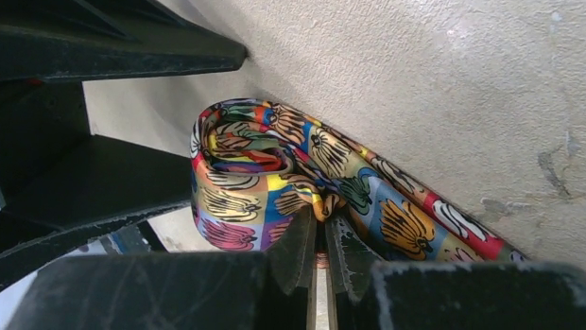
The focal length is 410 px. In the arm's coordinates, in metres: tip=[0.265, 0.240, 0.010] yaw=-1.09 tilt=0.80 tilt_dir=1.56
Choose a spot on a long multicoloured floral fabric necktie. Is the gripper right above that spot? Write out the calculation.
Long multicoloured floral fabric necktie: pixel (276, 164)
Where the gripper would land: (337, 199)
Gap right in the image ≈ -0.012 m
Gap up in the image ≈ 0.019 m
Image right, in the arm's axes = (cos(yaw), sin(yaw)) = (cos(-1.09), sin(-1.09)) = (0.462, -0.887)
Image up, in the arm's axes = (-sin(yaw), cos(yaw)) = (0.887, 0.462)
Move = gap right · image right + gap up · image up = -0.012 · (0.462, -0.887) + 0.019 · (0.887, 0.462) = (0.011, 0.019) m
New position = tip + move = (0.265, 0.240) + (0.011, 0.019) = (0.276, 0.259) m
Length of the move = √(0.011² + 0.019²) = 0.022 m
Lined up (within 0.02 m)? 0.022 ≥ 0.02, so no
